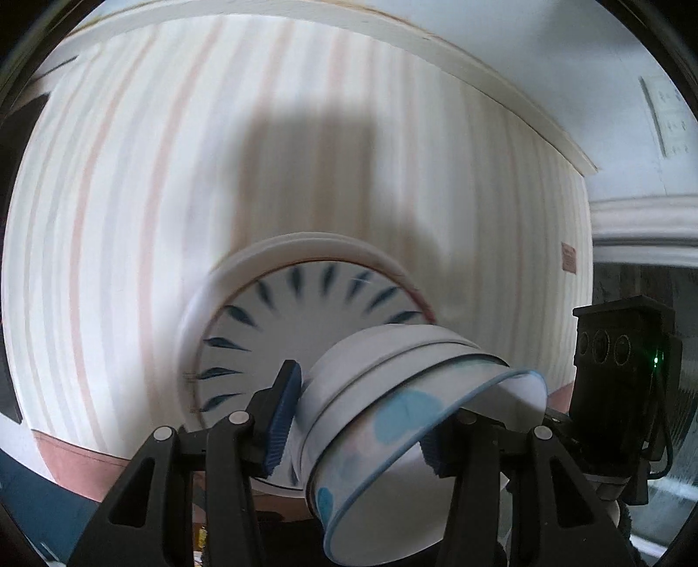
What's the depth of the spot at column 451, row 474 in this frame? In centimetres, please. 6.6 cm
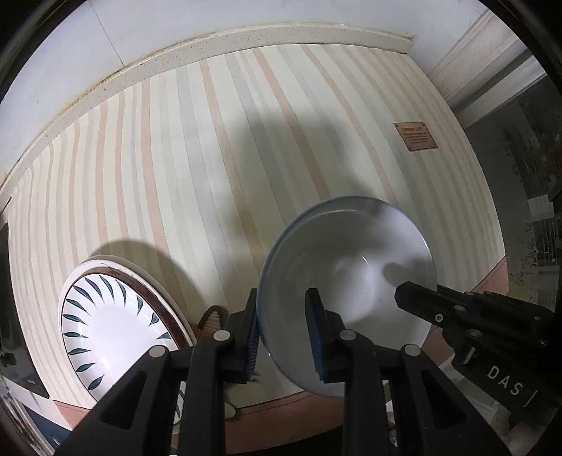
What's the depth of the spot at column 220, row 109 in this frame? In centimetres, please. 22.2 cm
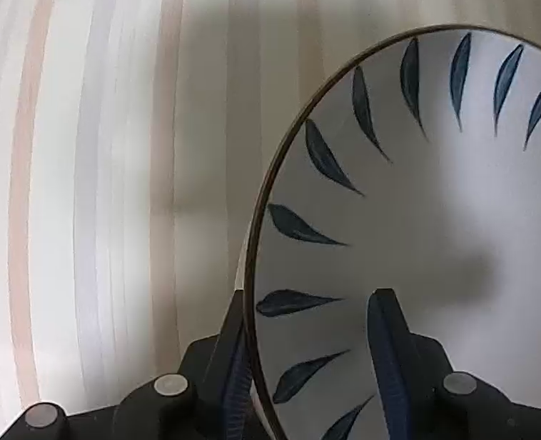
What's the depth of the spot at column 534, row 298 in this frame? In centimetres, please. 14.9 cm
